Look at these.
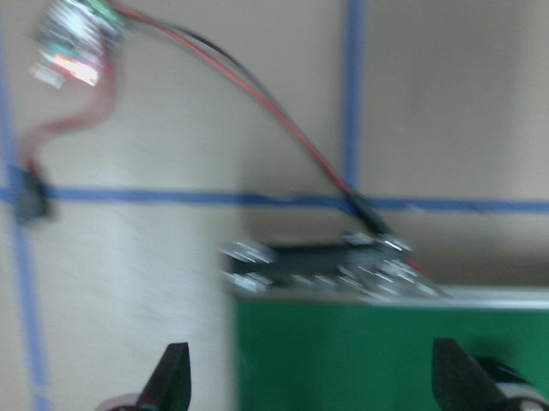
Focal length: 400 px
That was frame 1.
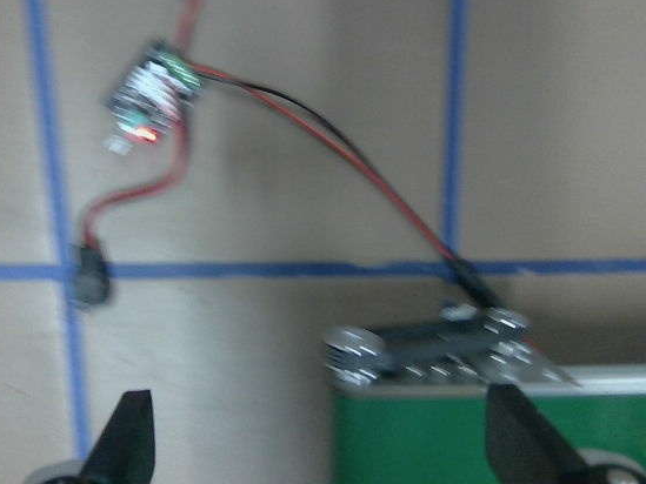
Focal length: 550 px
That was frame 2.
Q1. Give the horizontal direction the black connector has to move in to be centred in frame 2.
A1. Right.

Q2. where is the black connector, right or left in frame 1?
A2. Left.

